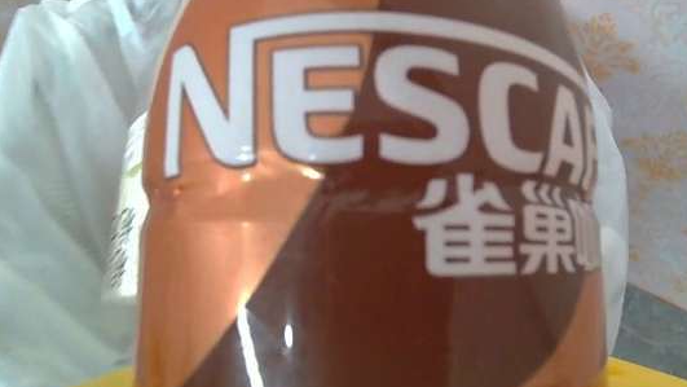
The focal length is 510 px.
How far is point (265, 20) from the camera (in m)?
0.058
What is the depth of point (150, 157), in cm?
6.3
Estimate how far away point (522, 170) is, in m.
0.061
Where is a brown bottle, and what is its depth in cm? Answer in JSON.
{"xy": [371, 304], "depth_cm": 5.0}
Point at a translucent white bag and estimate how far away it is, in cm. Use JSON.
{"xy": [75, 69], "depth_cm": 23.4}
